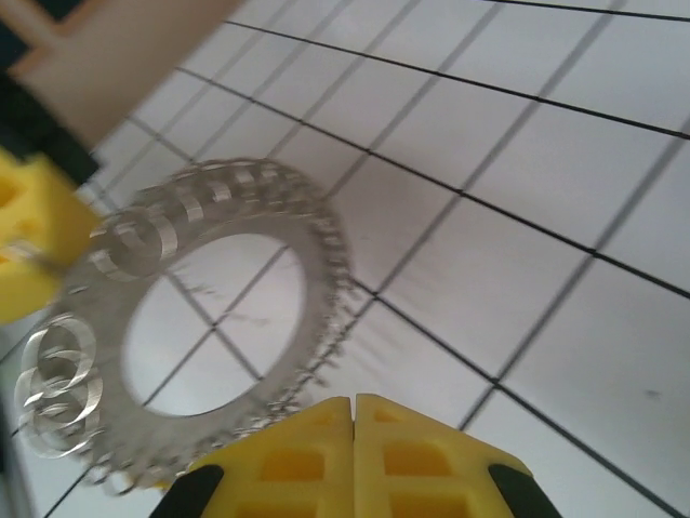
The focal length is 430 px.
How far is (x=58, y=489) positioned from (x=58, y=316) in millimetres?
298

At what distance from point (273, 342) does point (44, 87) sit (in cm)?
54.9

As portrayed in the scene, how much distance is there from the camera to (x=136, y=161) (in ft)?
1.764

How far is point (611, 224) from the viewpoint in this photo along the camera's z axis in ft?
0.863

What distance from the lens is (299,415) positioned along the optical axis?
8.0cm

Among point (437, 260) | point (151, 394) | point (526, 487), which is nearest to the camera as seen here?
point (526, 487)

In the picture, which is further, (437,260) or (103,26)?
(103,26)

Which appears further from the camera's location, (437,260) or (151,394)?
(151,394)

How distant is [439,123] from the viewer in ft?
1.185

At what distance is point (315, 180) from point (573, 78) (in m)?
0.223

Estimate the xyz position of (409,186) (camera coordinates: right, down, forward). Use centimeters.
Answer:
(5.1, -5.8, 34.2)

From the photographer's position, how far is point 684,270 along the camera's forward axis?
234mm

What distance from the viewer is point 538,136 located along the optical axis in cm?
31.6

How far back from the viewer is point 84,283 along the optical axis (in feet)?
0.425

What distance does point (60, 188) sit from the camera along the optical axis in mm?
137

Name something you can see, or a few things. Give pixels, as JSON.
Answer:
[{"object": "blurred keyring", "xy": [215, 323]}]

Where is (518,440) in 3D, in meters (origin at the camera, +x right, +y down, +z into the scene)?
(0.093, 0.097, 0.227)

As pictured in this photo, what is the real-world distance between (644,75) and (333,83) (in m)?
0.273
